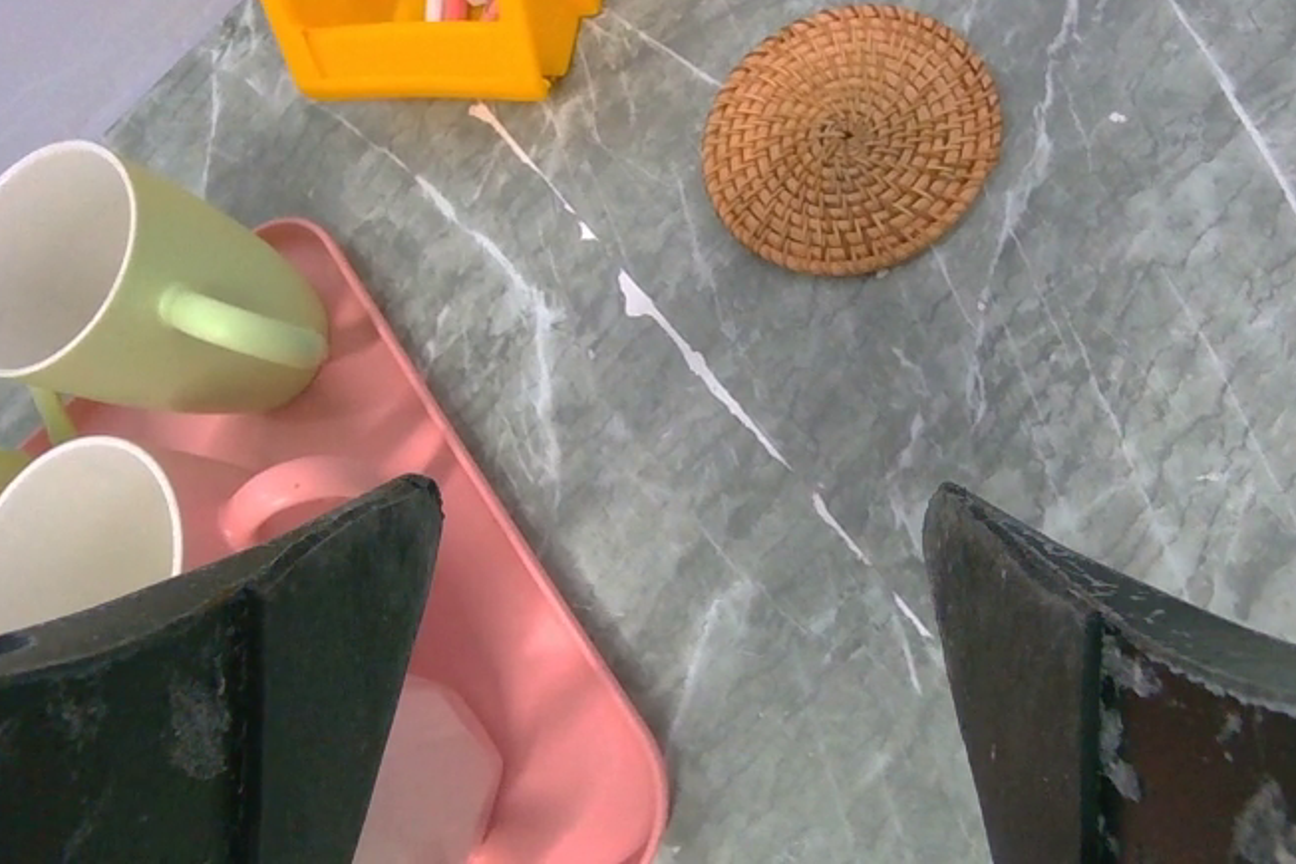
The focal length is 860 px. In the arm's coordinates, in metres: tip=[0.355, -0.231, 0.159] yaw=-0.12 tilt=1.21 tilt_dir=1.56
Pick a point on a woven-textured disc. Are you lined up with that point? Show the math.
Woven-textured disc: at (851, 140)
Spot straight below the gripper: (817, 576)
Gap right in the image ~ 0.019 m
Gap up in the image ~ 0.152 m
Image right, in the arm's axes = (cos(yaw), sin(yaw)) = (cos(-0.12), sin(-0.12)) = (0.993, -0.120)
Image up, in the arm's axes = (-sin(yaw), cos(yaw)) = (0.120, 0.993)
Move = gap right * image right + gap up * image up = 0.019 * (0.993, -0.120) + 0.152 * (0.120, 0.993) = (0.037, 0.149) m
Goal = tip + move = (0.355, -0.231) + (0.037, 0.149) = (0.392, -0.082) m
Distance to move = sqrt(0.037**2 + 0.149**2) = 0.154 m
Lined up (within 0.02 m)? 0.154 >= 0.02, so no
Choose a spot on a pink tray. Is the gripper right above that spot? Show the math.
Pink tray: at (505, 650)
Spot straight below the gripper: (817, 576)
Gap right in the image ~ -0.111 m
Gap up in the image ~ -0.023 m
Image right, in the arm's axes = (cos(yaw), sin(yaw)) = (cos(-0.12), sin(-0.12)) = (0.993, -0.120)
Image up, in the arm's axes = (-sin(yaw), cos(yaw)) = (0.120, 0.993)
Move = gap right * image right + gap up * image up = -0.111 * (0.993, -0.120) + (-0.023) * (0.120, 0.993) = (-0.113, -0.010) m
Goal = tip + move = (0.355, -0.231) + (-0.113, -0.010) = (0.242, -0.241) m
Distance to move = sqrt((-0.113)**2 + (-0.010)**2) = 0.113 m
Lined up (within 0.02 m)? 0.113 >= 0.02, so no
